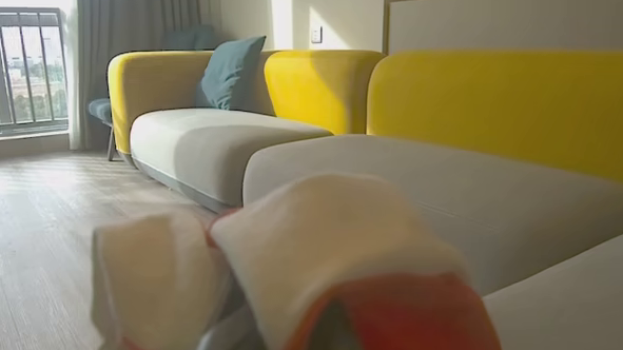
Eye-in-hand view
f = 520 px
Find the distance between the surface at x=294, y=55 and the camera. I need it in metres.
2.42 m
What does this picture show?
It shows a sunlit room with a yellow and grey sofa, seen from behind blurry white and orange-red objects close to the camera.
How far from the camera would you say the yellow-backed sofa located at x=530, y=110 is (metres)?
1.53 m
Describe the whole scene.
A long sofa with yellow backs and pale grey seats runs along a wall, with a teal cushion resting on it. Sunlight comes in from a railed window or balcony at the left, beside grey curtains, and falls across a light wood-look floor. Blurry off-white and orange-red shapes fill the lower foreground.
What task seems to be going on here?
The task isn't clear, but the camera is being moved close to a sofa, perhaps to handle something soft.
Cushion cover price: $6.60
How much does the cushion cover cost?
$6.60
